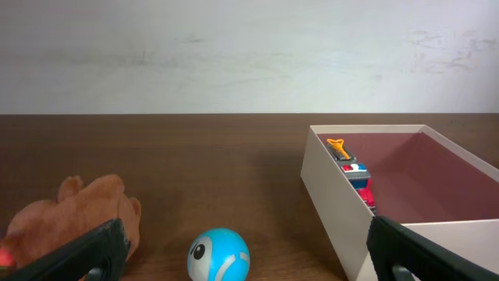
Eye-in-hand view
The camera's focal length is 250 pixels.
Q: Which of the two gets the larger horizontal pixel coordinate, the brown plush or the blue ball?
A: The blue ball
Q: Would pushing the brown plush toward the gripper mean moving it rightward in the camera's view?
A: Yes
